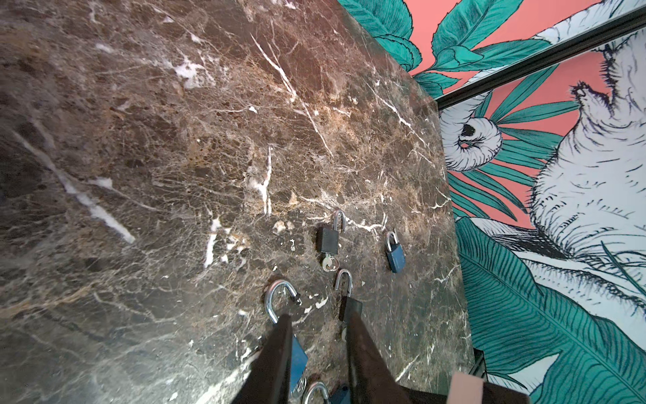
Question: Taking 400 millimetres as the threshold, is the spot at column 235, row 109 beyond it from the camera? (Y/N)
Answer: N.

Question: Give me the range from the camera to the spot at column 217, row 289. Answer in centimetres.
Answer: 19.3 centimetres, roughly.

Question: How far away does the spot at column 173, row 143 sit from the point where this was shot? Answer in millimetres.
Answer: The depth is 188 millimetres.

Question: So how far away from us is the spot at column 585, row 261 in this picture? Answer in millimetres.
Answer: Roughly 524 millimetres.

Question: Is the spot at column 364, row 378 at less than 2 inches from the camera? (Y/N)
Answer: N.

